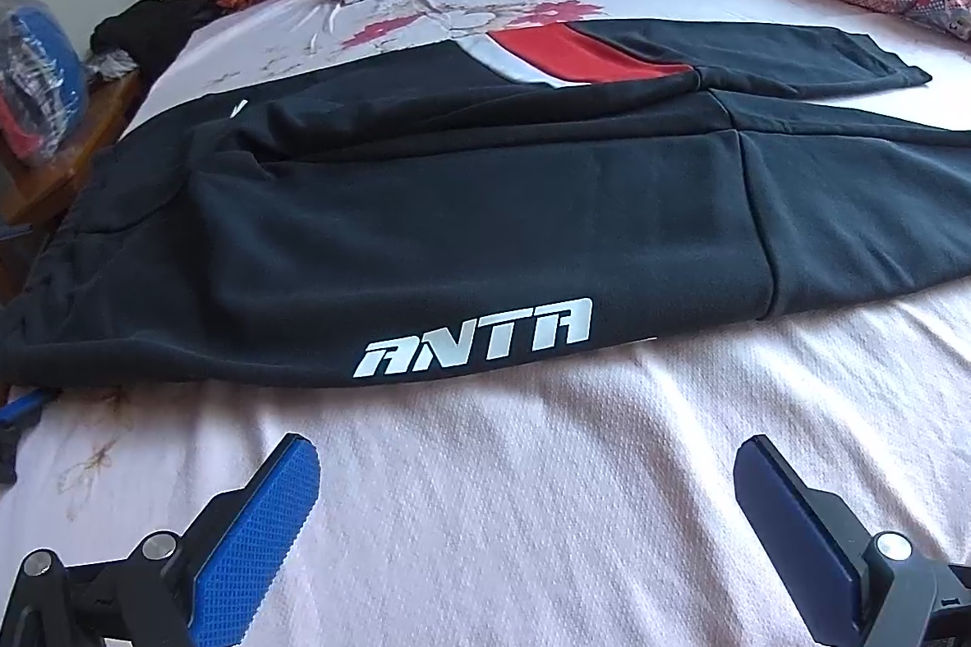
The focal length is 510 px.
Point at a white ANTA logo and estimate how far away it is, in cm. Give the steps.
Location: (412, 352)
Edges: (359, 362), (590, 317)
Size in the image = sqrt((590 - 359)^2 + (362 - 317)^2) = 235 px
True size: about 10.0 cm
Depth = focal length * true size / size in the image = 510 * 10.0 / 235 = 21.7 cm
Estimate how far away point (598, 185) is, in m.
0.287
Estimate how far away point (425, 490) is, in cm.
18.0
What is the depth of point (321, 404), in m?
0.208
